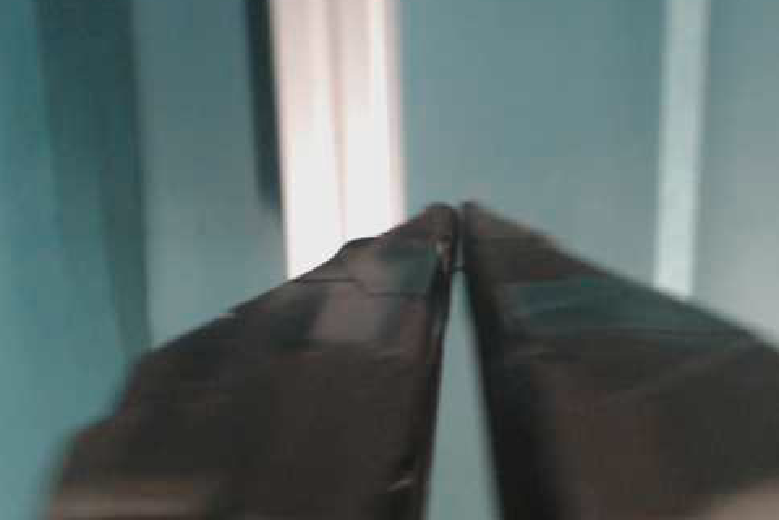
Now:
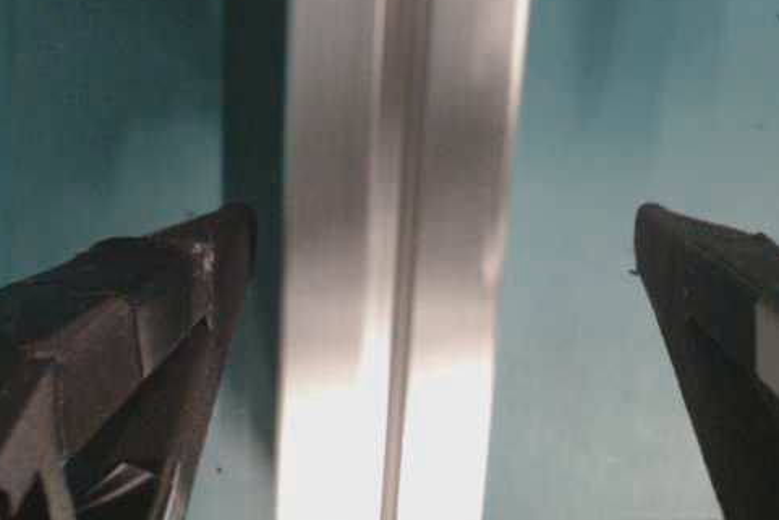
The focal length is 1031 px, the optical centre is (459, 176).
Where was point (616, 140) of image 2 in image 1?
[472, 11]
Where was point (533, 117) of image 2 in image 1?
[426, 2]
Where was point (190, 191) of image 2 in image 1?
[241, 60]
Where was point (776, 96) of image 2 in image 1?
out of view
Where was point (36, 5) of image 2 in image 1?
out of view
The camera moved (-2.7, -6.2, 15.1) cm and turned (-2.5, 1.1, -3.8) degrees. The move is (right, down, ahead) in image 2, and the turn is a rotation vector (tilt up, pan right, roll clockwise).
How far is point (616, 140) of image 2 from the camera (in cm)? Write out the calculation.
Same point in image 1: (472, 11)
Lens distortion: small
Without the rotation = (472, 11) rotated by (2.5, -1.1, 3.8) degrees = (465, -35)
Parallax in y = -35 - 140 = -175 px
Pixels from centre = -35 - 176 = -211 px
Depth = (focal length * move down - pixels from centre * move ahead) / parallax = (1031 * (-6.2) - (-211) * 15.1) / (-175) = (-6392.2 - (-3186.1)) / (-175) = -3206.1 / (-175) = 18.3 cm
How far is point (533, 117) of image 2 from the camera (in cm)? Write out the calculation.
Same point in image 1: (426, 2)
Lens distortion: small
Without the rotation = (426, 2) rotated by (2.5, -1.1, 3.8) degrees = (419, -47)
Parallax in y = -47 - 117 = -164 px
Pixels from centre = -47 - 176 = -223 px
Depth = (focal length * move down - pixels from centre * move ahead) / parallax = (1031 * (-6.2) - (-223) * 15.1) / (-164) = (-6392.2 - (-3367.3)) / (-164) = -3024.9 / (-164) = 18.4 cm
